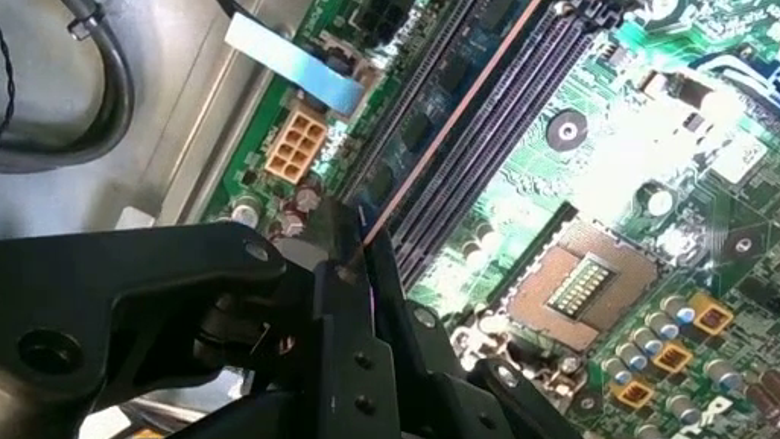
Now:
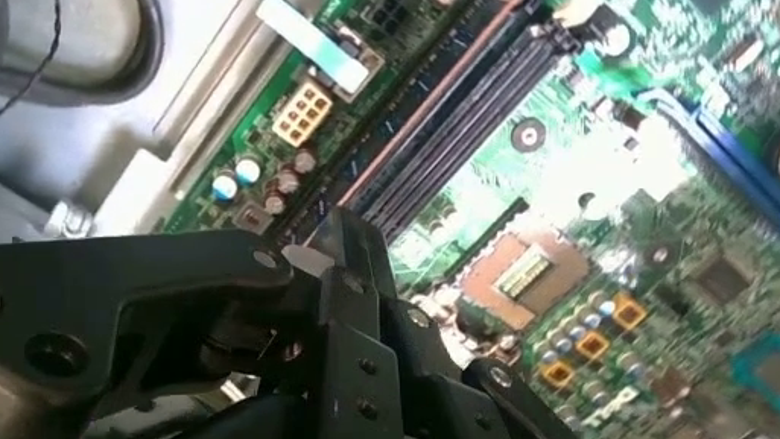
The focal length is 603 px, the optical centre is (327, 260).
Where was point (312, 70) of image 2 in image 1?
[300, 94]
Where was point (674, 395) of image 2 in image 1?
[778, 403]
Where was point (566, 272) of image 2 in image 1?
[630, 279]
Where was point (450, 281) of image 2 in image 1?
[495, 307]
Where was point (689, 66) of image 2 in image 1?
[757, 18]
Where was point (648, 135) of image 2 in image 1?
[714, 109]
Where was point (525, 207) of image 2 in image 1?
[573, 213]
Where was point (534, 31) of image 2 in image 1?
[559, 8]
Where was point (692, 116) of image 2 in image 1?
[769, 80]
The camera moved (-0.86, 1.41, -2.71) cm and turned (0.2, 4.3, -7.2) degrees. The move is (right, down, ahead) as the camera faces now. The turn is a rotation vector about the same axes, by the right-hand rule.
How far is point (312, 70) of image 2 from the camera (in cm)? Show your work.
In image 1: (300, 94)
Lens distortion: small
Corrected for the turn = (300, 94) rotated by (-0.2, -4.3, 7.2) degrees = (276, 91)
Disparity in x = 276 − 312 = -36 px
Pixels from centre = 276 − 327 = -51 px
Depth = (focal length × move right − pixels from centre × move ahead) ÷ disparity = (603 × (-0.86) − (-51) × (-2.71)) ÷ (-36) = (-518.58 − 138.21) ÷ (-36) = -656.79 ÷ (-36) = 18.2 cm
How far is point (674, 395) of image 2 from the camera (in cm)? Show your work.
In image 1: (778, 403)
Lens distortion: small
Corrected for the turn = (778, 403) rotated by (-0.2, -4.3, 7.2) degrees = (691, 448)
Disparity in y = 448 − 395 = 53 px
Pixels from centre = 448 − 260 = 188 px
Depth = (focal length × move down − pixels from centre × move ahead) ÷ disparity = (603 × 1.41 − 188 × (-2.71)) ÷ 53 = (850.23 − (-509.48)) ÷ 53 = 1359.71 ÷ 53 = 25.7 cm
